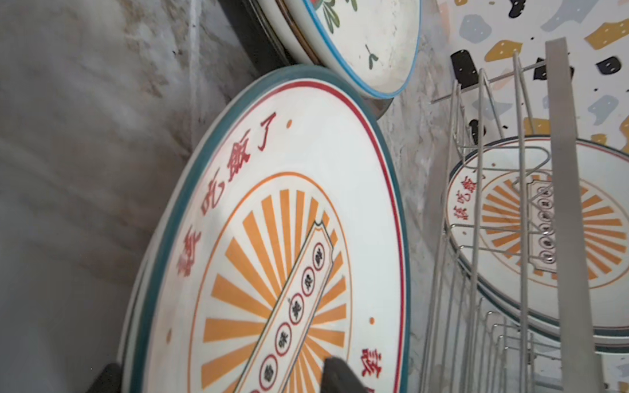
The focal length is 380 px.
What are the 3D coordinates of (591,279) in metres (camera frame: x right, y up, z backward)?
(0.209, -0.058, -0.371)

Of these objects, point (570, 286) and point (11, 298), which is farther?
point (570, 286)

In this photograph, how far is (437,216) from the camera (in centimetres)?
44.6

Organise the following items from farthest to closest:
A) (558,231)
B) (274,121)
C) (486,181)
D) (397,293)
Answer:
1. (486,181)
2. (558,231)
3. (397,293)
4. (274,121)

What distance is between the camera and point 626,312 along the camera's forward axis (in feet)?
1.157

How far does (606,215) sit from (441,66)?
0.218 meters

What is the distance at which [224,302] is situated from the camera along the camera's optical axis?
0.455ft

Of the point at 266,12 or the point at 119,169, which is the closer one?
the point at 119,169

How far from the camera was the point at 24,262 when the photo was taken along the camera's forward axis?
0.096 metres

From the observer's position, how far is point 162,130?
140mm

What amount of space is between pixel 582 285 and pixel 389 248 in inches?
4.30

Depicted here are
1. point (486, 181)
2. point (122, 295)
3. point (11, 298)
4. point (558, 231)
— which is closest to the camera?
point (11, 298)

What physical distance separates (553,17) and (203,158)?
0.568m

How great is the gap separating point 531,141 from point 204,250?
39.8 centimetres

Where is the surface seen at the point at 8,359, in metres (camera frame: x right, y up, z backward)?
(-0.084, -0.042, -0.092)

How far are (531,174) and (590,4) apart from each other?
236mm

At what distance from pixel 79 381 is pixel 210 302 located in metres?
0.046

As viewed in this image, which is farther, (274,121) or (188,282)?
(274,121)

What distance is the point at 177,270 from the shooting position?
0.108 metres

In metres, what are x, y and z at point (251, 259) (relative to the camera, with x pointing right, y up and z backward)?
(-0.026, -0.023, -0.152)

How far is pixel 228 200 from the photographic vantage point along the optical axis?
13.6cm

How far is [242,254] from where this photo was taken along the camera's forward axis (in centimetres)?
14.7

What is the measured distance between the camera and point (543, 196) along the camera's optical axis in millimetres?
413
